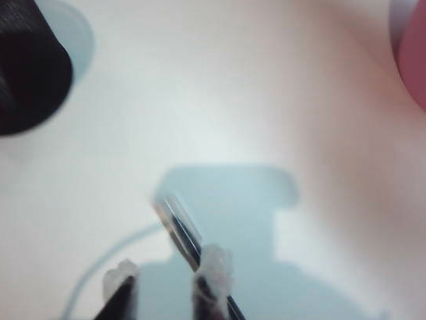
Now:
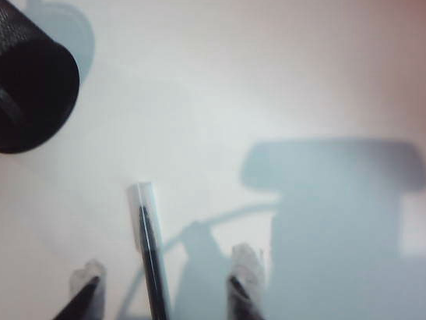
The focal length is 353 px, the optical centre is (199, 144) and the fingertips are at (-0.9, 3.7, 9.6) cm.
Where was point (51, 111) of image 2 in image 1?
[41, 104]
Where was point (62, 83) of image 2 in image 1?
[56, 83]
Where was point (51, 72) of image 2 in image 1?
[52, 70]
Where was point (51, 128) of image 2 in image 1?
[34, 119]
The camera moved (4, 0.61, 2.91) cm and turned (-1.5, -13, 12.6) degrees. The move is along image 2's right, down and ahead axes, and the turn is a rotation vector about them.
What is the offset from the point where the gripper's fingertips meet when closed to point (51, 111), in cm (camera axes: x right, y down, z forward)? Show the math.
Same point in image 1: (41, 104)
Lens distortion: small
Corrected for the turn = (41, 104) rotated by (1.5, 13, -12.6) degrees = (123, 122)
Parallax in x = 123 − 51 = 72 px
Pixels from centre = 123 − 199 = -76 px
Depth = (focal length × move right − pixels from centre × move ahead) / parallax = (353 × 4 − (-76) × 2.91) / 72 = (1412 − (-221.16)) / 72 = 1633.16 / 72 = 22.7 cm
Right of the camera = (x − centre x) × depth / focal length = (51 − 199) × 22.7 / 353 = -9.5 cm
Down from the camera = (y − centre y) × depth / focal length = (111 − 144) × 22.7 / 353 = -2.1 cm
From the fingertips = (right, down, depth) − fingertips = (-9.5, -2.1, 22.7) − (-0.9, 3.7, 9.6) = (-8.6, -5.8, 13.1) cm
Between the fingers? no
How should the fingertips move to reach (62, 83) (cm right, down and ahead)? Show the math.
Same point in image 1: (56, 83)
Lens distortion: small
Corrected for the turn = (56, 83) rotated by (1.5, 13, -12.6) degrees = (132, 100)
Parallax in x = 132 − 62 = 70 px
Pixels from centre = 132 − 199 = -67 px
Depth = (focal length × move right − pixels from centre × move ahead) / parallax = (353 × 4 − (-67) × 2.91) / 70 = (1412 − (-194.97)) / 70 = 1606.97 / 70 = 23.0 cm
Right of the camera = (x − centre x) × depth / focal length = (62 − 199) × 23.0 / 353 = -8.9 cm
Down from the camera = (y − centre y) × depth / focal length = (83 − 144) × 23.0 / 353 = -4.0 cm
From the fingertips = (right, down, depth) − fingertips = (-8.9, -4.0, 23.0) − (-0.9, 3.7, 9.6) = (-8.0, -7.7, 13.4) cm
Between the fingers? no
